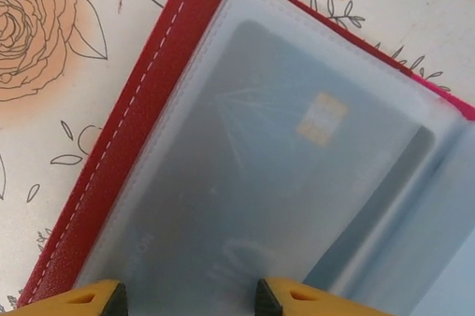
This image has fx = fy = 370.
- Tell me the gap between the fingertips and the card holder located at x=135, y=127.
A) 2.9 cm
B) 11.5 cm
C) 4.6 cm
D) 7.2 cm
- C) 4.6 cm
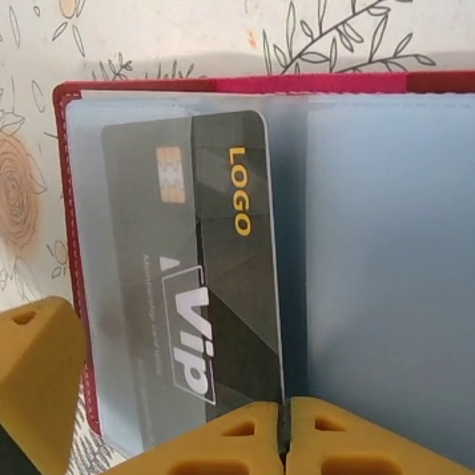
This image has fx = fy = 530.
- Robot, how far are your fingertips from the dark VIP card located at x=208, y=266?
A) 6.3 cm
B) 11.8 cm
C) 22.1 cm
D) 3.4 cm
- D) 3.4 cm
